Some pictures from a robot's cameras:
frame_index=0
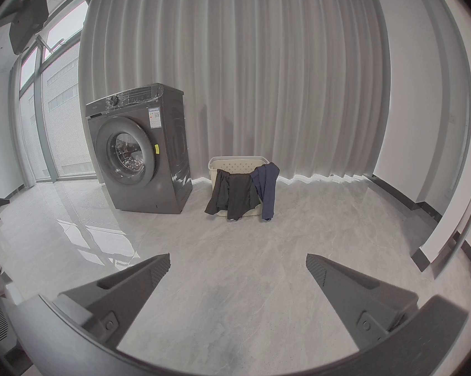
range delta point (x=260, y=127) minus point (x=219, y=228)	34 centimetres.
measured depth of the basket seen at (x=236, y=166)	108 centimetres.
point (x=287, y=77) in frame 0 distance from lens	103 centimetres.
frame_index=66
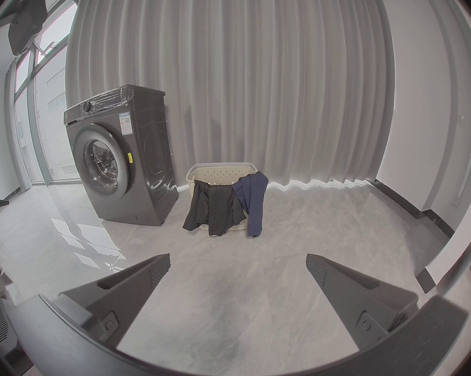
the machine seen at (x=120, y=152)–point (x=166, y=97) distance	63 centimetres.
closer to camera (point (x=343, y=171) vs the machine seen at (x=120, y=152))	The machine seen at (x=120, y=152).
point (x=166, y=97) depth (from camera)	96 centimetres.
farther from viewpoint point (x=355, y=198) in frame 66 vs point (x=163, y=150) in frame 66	Point (x=355, y=198) in frame 66.
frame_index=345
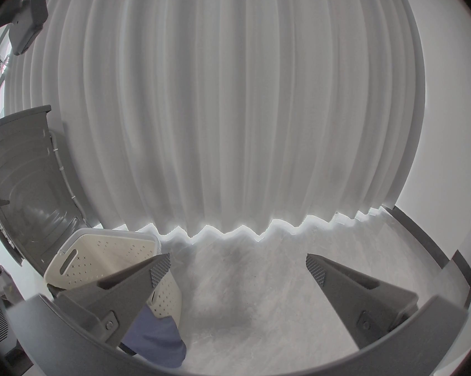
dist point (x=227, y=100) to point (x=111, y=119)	57 centimetres.
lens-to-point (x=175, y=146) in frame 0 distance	91 centimetres.
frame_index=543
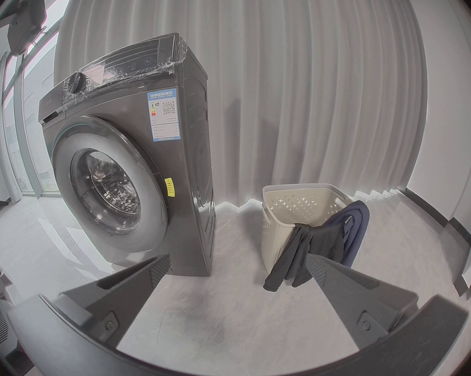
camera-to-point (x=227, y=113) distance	82 centimetres.
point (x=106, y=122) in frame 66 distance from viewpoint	55 centimetres.
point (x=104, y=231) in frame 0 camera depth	80 centimetres.
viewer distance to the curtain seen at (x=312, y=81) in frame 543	66 centimetres.
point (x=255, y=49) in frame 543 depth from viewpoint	63 centimetres.
